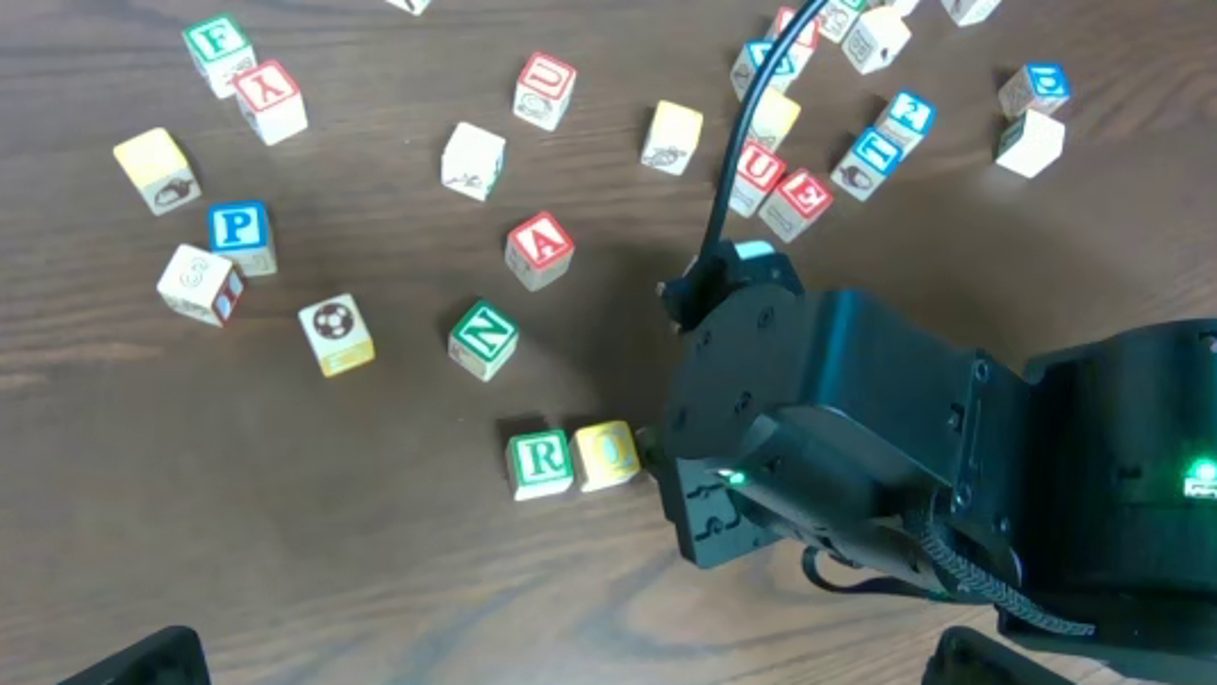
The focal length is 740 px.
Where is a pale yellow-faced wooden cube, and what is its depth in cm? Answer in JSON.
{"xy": [606, 456], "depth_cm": 40.1}
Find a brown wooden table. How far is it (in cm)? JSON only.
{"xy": [101, 567], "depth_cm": 36.8}
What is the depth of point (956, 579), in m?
0.212
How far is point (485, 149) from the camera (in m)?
0.444
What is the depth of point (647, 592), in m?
0.414
